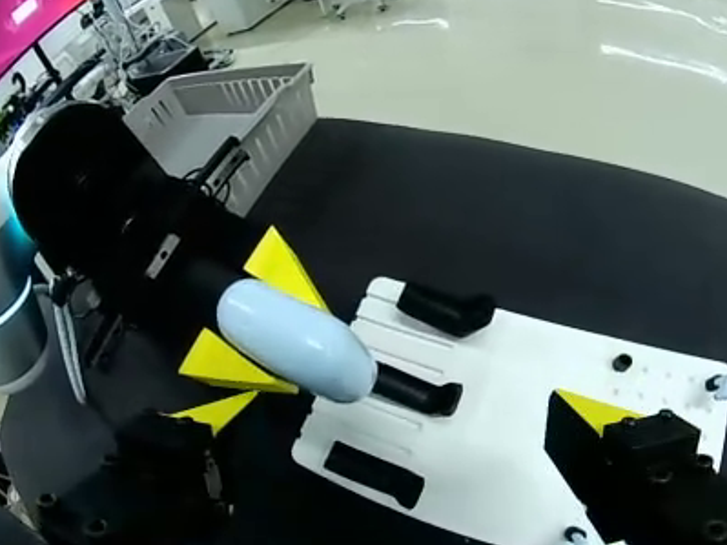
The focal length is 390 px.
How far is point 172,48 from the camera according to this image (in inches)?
78.32

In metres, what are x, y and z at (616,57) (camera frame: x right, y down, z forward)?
(1.367, -1.219, 1.560)

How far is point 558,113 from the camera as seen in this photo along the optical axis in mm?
1425

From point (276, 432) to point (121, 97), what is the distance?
9.009ft

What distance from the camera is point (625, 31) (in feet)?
5.530

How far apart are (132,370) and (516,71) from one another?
78.78 inches

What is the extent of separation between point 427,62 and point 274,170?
1.847 metres

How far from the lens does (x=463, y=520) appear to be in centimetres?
19.8

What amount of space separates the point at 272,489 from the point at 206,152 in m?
0.439

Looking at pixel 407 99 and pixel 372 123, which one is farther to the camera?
pixel 407 99

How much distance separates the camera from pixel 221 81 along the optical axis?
48.8 centimetres

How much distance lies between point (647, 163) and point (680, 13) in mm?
2198

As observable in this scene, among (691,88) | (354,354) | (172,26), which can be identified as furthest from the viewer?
(172,26)

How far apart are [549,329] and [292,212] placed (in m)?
0.260

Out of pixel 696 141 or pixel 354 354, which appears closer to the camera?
pixel 354 354

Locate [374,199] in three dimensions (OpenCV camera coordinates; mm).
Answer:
(9, -68, 356)

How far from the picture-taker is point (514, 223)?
0.300 m

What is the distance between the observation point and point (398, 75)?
1.877 m

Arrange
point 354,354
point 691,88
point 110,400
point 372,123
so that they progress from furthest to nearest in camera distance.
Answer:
point 691,88, point 372,123, point 110,400, point 354,354

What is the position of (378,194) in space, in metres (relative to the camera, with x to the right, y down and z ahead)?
(0.013, -0.074, 0.358)

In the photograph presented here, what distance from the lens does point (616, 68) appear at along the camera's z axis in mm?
1505

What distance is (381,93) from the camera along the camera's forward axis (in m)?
1.813

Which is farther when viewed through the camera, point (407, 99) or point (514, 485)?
point (407, 99)
